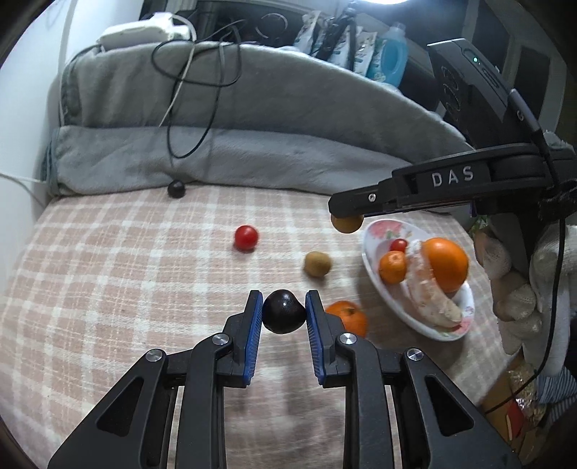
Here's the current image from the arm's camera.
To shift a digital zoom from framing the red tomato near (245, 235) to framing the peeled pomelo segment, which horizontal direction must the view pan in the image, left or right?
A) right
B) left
A)
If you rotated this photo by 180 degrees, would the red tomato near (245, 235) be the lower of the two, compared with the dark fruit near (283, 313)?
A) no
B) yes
B)
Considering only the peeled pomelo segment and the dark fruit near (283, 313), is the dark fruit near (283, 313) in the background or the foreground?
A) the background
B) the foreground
B)
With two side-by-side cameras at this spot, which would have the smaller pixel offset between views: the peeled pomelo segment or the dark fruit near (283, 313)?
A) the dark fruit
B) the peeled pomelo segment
B)
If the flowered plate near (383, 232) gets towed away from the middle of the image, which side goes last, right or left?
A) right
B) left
B)
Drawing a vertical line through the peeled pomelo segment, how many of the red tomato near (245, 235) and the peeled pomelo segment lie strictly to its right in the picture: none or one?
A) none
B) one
A)
